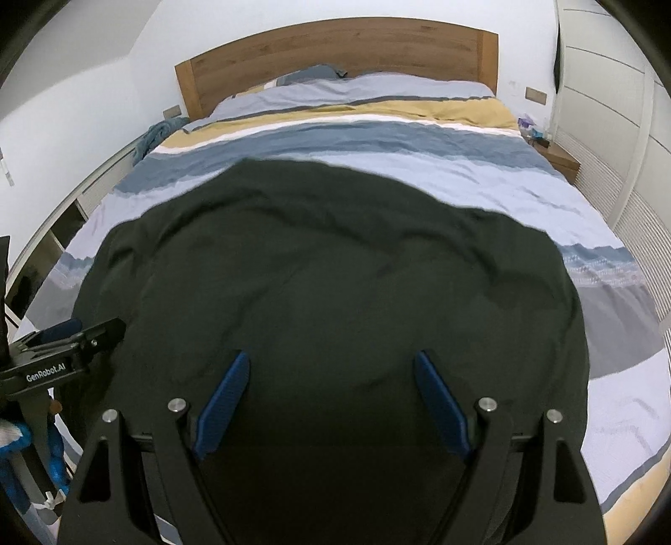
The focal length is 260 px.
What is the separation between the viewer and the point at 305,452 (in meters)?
0.09

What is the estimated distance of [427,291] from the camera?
138mm

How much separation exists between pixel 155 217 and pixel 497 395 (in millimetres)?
307

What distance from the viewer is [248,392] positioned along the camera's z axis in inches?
4.10

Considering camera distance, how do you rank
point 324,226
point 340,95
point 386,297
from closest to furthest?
point 386,297, point 324,226, point 340,95

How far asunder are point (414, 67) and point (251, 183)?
53.64 inches

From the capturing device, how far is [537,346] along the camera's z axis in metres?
0.12

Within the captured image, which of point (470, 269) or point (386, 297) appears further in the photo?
point (470, 269)

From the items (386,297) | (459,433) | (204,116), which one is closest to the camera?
(459,433)

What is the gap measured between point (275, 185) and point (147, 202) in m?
0.70

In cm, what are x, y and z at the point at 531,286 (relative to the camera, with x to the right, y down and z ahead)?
(15.0, 0.9, 15.5)

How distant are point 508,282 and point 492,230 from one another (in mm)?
49

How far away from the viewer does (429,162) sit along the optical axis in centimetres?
53.9

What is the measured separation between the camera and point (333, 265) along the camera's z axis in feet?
0.46

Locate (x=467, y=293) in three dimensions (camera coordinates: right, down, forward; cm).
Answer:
(8.2, 1.2, 14.4)

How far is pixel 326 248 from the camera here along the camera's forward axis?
0.15 metres

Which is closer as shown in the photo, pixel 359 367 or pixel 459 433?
pixel 459 433

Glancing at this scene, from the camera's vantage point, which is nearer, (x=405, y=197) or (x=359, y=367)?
(x=359, y=367)

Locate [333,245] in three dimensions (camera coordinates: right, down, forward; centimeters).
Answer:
(-0.1, -1.6, 15.0)

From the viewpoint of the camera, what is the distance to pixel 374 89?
89.3cm

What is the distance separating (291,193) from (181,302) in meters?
0.10

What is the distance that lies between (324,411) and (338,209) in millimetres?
117

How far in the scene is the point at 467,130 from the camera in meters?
0.73
